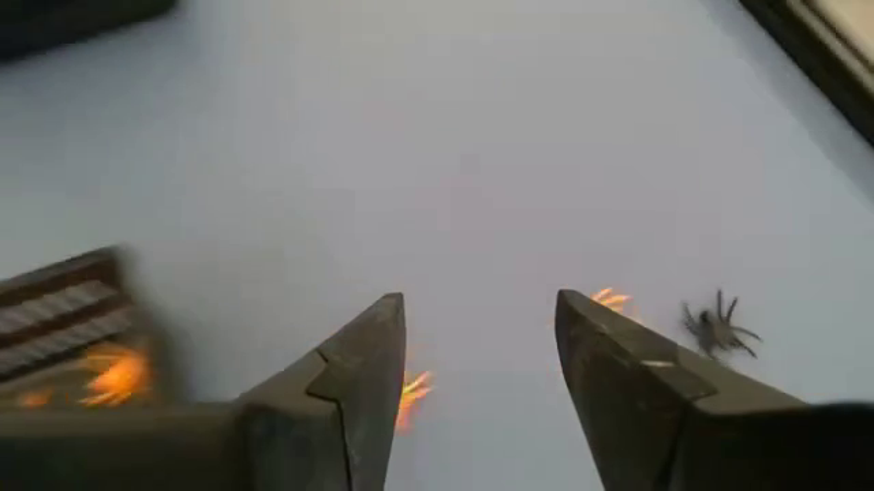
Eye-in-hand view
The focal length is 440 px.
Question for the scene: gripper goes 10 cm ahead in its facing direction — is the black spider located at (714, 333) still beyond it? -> no
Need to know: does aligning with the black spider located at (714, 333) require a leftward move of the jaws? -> no
